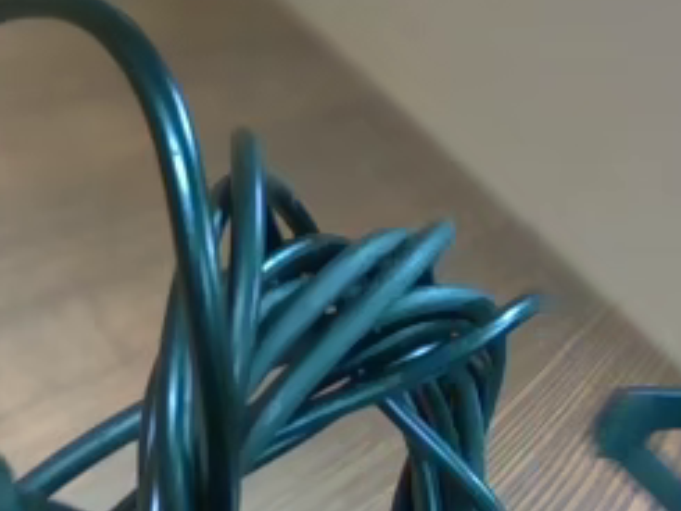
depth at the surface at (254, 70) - 84.4 cm.
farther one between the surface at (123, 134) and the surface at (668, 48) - The surface at (668, 48).
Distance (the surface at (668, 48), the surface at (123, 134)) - 45.5 cm.
